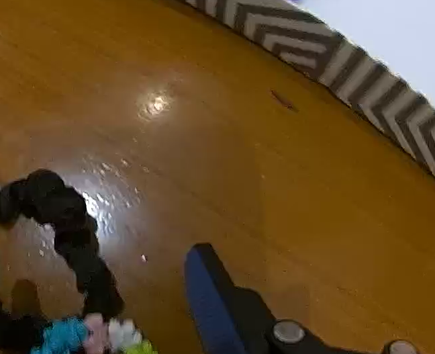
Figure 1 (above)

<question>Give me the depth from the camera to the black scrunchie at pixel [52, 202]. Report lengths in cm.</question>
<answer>12.9</answer>
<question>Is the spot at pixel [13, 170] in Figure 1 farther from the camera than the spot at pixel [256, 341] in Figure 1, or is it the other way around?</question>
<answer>spot at pixel [13, 170] in Figure 1</answer>
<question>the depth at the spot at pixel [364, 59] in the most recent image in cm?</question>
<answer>14.9</answer>
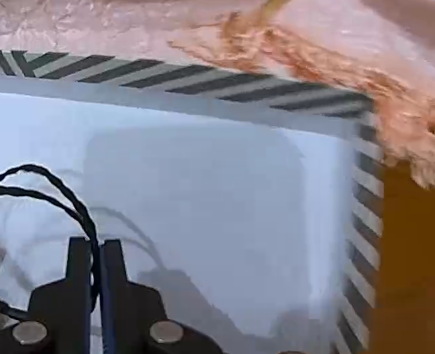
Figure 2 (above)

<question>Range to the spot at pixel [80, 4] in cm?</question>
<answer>20.1</answer>
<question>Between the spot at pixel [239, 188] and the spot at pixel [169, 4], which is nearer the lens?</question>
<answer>spot at pixel [239, 188]</answer>
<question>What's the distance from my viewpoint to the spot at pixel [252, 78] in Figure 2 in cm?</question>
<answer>15.3</answer>
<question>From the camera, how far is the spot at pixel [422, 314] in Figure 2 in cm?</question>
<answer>15.8</answer>
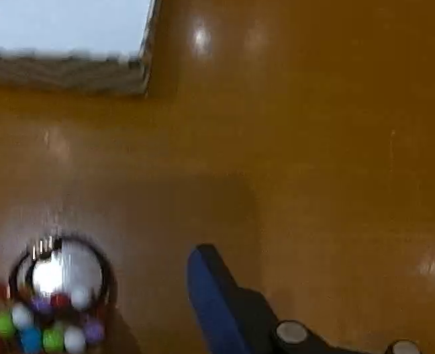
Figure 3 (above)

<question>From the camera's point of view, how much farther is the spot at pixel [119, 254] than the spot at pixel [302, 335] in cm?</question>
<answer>9.9</answer>
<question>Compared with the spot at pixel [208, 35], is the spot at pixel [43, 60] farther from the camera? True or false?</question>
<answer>False.</answer>
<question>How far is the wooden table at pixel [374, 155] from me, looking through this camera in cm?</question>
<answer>21.1</answer>
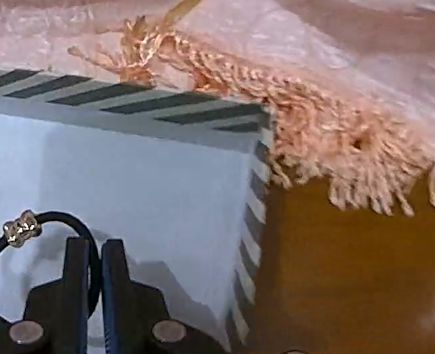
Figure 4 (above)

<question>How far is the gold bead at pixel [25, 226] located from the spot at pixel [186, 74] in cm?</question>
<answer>9.1</answer>
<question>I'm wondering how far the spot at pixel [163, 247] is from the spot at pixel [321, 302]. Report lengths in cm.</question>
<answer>6.7</answer>
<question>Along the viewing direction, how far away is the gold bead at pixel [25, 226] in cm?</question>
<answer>12.5</answer>
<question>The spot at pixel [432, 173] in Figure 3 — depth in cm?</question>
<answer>21.0</answer>
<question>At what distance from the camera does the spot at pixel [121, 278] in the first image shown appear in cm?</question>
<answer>14.3</answer>
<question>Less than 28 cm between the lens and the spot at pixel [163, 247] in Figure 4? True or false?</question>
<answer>True.</answer>
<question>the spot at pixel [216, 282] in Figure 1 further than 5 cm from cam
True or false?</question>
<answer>True.</answer>
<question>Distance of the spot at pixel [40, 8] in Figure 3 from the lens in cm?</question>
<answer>23.3</answer>
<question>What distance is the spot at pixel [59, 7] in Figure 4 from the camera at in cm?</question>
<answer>17.8</answer>
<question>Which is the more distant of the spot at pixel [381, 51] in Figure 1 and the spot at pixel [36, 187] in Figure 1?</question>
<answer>spot at pixel [381, 51] in Figure 1</answer>
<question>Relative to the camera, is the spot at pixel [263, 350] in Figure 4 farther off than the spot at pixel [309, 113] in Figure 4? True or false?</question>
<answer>False.</answer>
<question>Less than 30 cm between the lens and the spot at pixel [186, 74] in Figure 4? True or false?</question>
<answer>True.</answer>
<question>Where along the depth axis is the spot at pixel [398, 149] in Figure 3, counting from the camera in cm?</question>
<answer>21.4</answer>
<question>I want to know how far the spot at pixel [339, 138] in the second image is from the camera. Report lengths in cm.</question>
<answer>17.6</answer>
